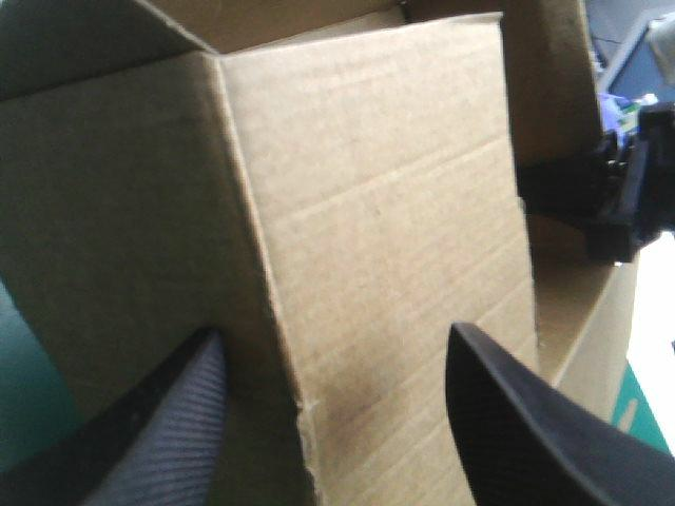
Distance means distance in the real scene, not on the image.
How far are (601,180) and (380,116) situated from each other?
25.4 centimetres

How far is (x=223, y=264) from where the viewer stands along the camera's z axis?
0.11 metres

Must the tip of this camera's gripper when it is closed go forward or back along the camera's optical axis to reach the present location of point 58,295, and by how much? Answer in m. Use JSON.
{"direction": "forward", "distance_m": 0.030}

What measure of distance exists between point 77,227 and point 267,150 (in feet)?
0.19

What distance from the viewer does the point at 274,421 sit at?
0.12m

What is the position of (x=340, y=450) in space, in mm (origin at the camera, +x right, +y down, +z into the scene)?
(1, 54, 125)

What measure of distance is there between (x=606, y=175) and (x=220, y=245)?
0.30 meters

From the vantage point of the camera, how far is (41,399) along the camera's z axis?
289 millimetres

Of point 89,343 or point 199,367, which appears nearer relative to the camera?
point 199,367

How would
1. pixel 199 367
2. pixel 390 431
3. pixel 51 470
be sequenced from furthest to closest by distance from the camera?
pixel 390 431
pixel 199 367
pixel 51 470

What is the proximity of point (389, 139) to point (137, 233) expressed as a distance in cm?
6.6

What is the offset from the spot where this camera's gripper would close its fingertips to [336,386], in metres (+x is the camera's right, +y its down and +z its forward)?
(-0.001, 0.006, 0.003)

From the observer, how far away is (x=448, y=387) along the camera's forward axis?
11.8 cm

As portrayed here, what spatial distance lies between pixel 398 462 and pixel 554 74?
280 mm

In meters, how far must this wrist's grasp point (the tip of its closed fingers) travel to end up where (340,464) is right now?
0.03

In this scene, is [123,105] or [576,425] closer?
[576,425]

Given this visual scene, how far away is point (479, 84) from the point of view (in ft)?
0.55

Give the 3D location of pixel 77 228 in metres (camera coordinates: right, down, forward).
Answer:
(-0.064, 0.000, 0.132)

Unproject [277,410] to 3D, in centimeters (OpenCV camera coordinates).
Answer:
(-1.2, 4.1, 11.6)

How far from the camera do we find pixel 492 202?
175 mm

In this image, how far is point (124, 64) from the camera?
10.1cm

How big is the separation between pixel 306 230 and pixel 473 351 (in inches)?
1.67

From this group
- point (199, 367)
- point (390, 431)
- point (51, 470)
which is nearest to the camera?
point (51, 470)

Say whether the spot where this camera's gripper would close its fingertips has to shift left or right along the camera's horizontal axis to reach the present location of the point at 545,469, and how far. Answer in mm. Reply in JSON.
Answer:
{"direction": "right", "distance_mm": 27}

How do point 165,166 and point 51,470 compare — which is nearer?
point 51,470

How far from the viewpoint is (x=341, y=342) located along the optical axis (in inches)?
4.87

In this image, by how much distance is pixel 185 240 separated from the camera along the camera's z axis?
11.1 centimetres
